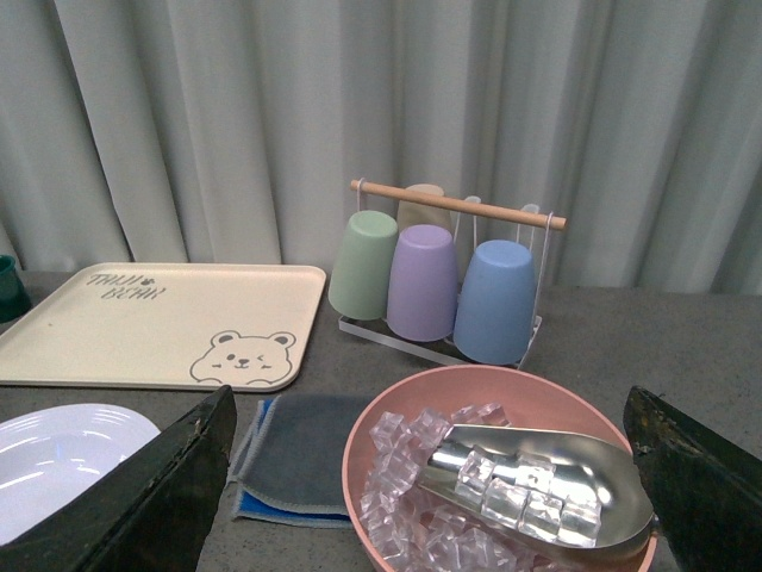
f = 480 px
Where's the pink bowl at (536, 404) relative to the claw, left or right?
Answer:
Right
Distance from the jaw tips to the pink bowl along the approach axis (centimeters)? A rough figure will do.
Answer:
21 cm
